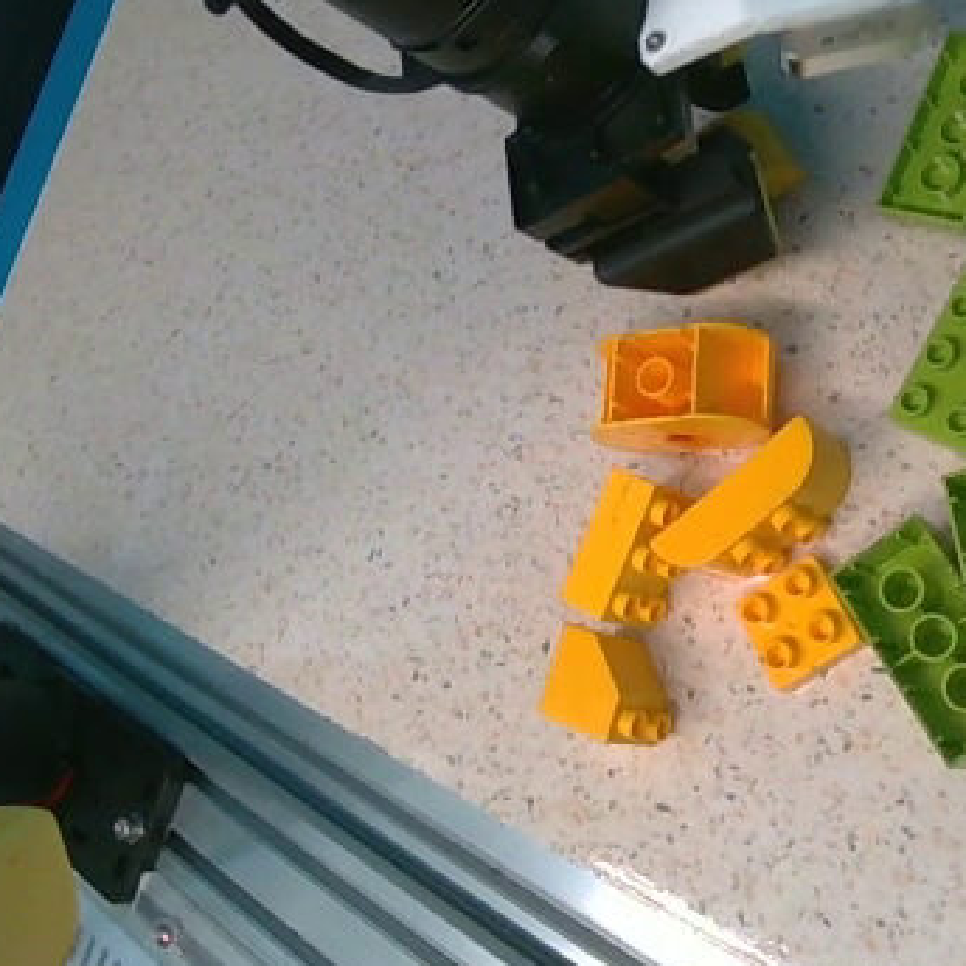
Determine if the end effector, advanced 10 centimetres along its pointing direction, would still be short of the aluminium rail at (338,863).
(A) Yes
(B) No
(A)
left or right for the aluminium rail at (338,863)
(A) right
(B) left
(B)
